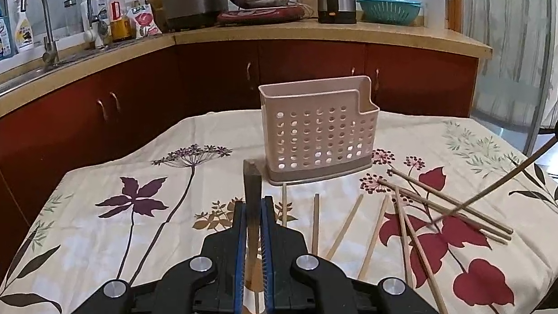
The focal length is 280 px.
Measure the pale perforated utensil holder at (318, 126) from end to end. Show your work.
True size ≈ 15.9 cm
Edge pixels: (317, 80), (327, 178)
Apparent size = sqrt((327 - 317)^2 + (178 - 80)^2) = 99 px
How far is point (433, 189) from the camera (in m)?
0.371
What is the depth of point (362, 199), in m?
0.385
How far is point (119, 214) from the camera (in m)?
0.392
